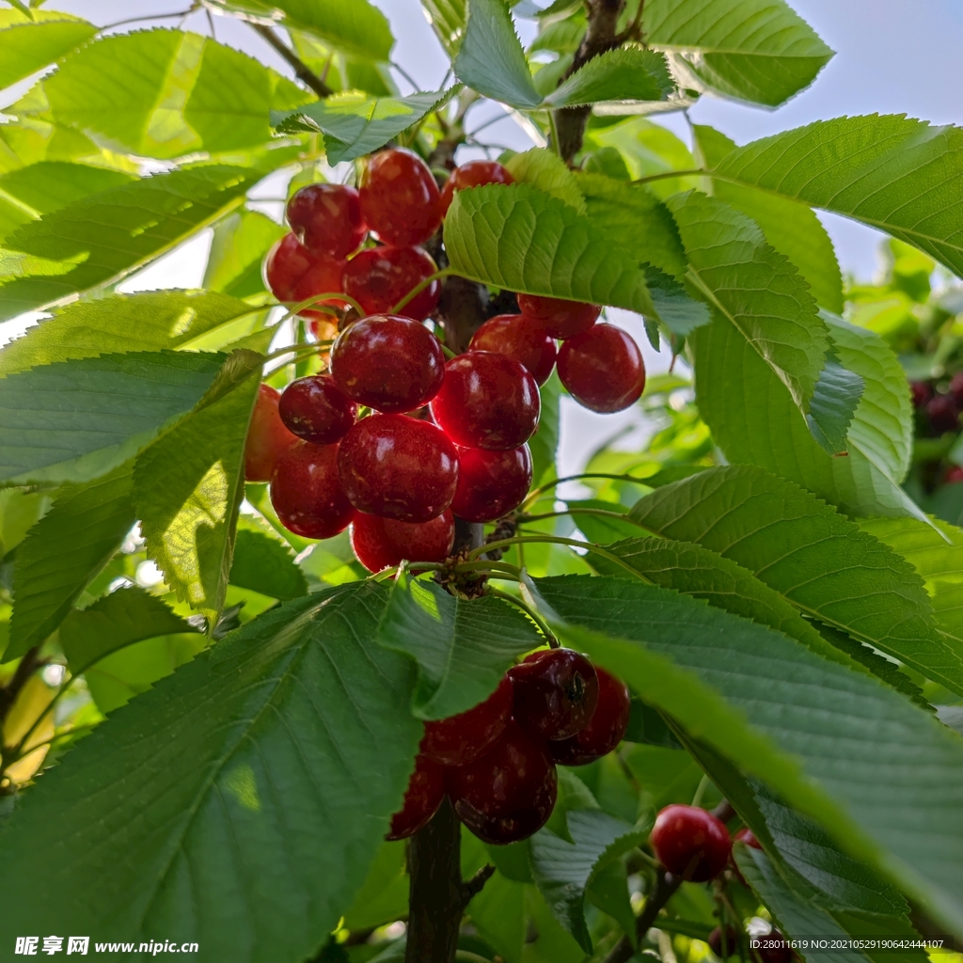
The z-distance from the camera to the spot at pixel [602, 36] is 12.3 in.
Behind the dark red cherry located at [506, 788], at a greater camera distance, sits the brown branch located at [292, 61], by 4.4 in.
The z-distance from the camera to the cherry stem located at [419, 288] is 11.2 in.
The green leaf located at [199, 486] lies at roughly 10.8 in from the camera.
